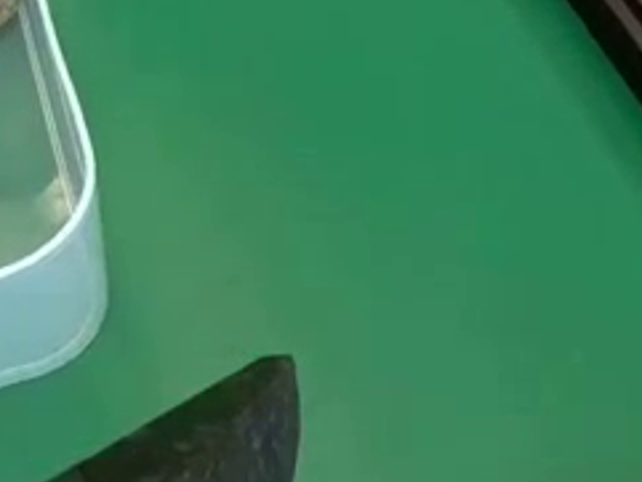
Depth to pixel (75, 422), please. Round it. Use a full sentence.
The z-distance from the camera to pixel (75, 422) is 0.26 meters.
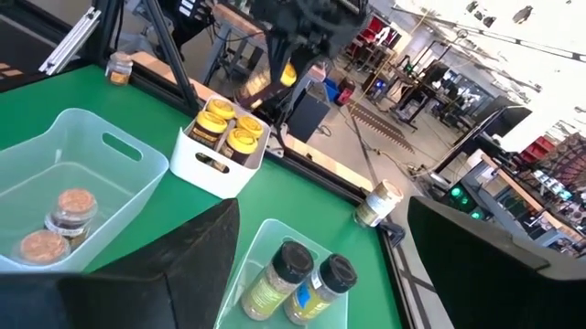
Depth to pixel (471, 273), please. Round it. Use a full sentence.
The z-distance from the camera to pixel (471, 273) is 0.07 meters.
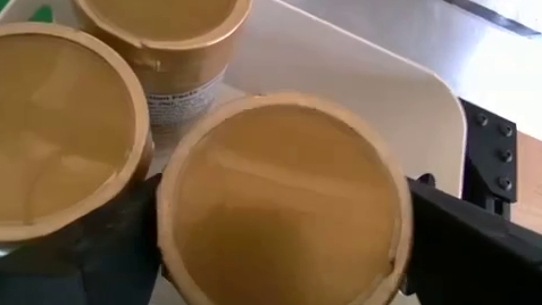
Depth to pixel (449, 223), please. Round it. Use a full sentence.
The z-distance from the camera to pixel (449, 223) is 0.08 meters.
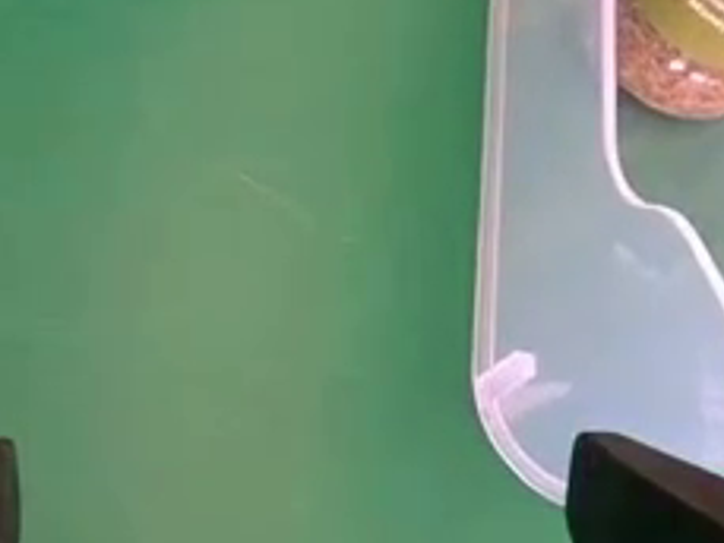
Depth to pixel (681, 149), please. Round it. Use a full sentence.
The z-distance from the camera to pixel (681, 149) is 0.25 meters.
